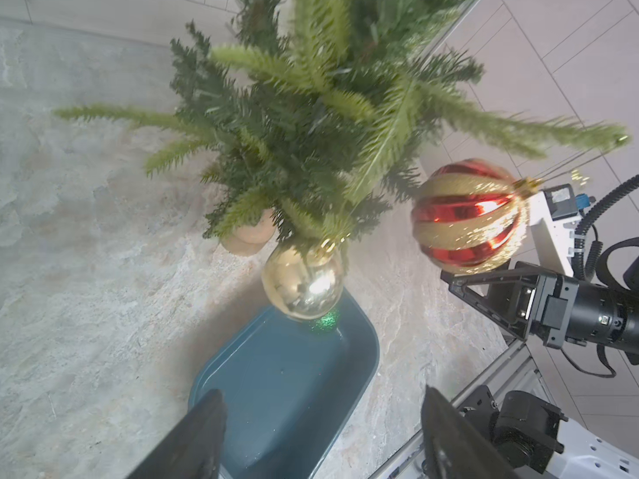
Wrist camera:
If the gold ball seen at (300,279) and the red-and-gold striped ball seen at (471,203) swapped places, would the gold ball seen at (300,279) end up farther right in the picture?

yes

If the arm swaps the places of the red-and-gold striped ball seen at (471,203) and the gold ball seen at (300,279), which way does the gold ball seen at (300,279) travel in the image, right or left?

right

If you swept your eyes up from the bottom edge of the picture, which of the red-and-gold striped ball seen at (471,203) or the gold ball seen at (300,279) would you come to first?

the gold ball

